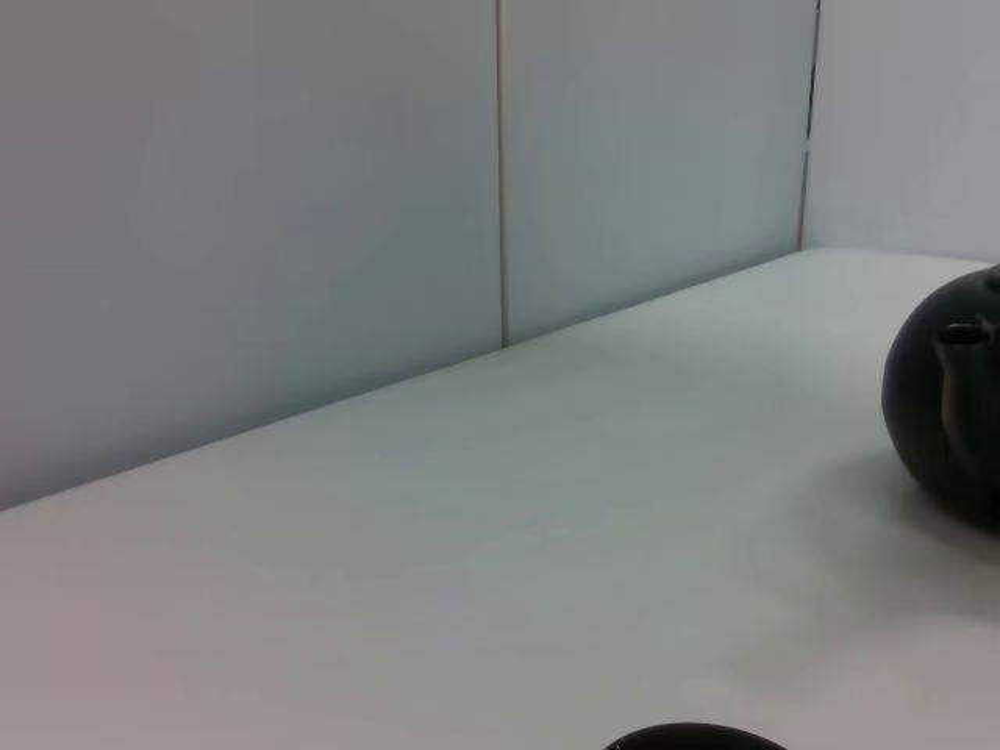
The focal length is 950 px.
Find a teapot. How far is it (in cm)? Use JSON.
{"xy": [957, 339], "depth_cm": 27.7}
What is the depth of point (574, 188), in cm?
62.4
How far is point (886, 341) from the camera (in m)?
0.585
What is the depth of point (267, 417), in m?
0.488
